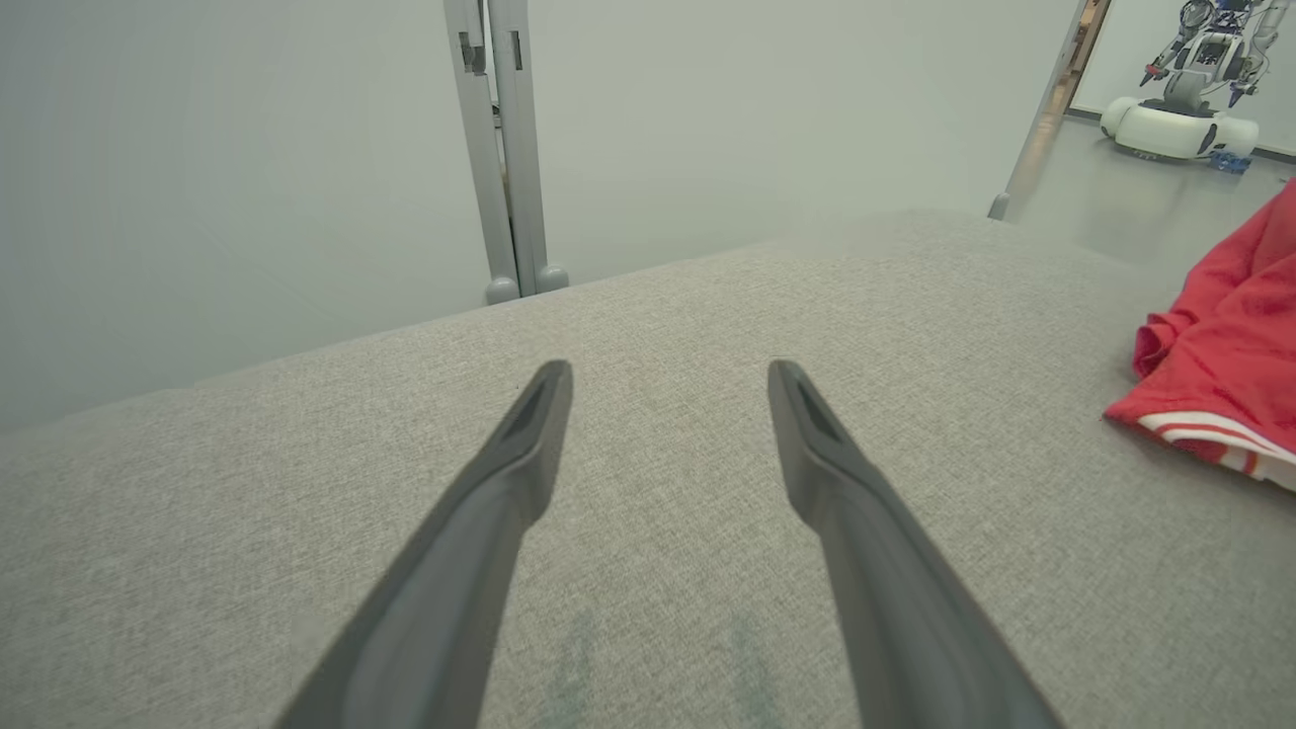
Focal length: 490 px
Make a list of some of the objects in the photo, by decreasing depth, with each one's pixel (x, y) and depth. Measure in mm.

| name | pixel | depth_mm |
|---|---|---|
| white partition panel | [667, 130] | 619 |
| white partition panel | [191, 190] | 415 |

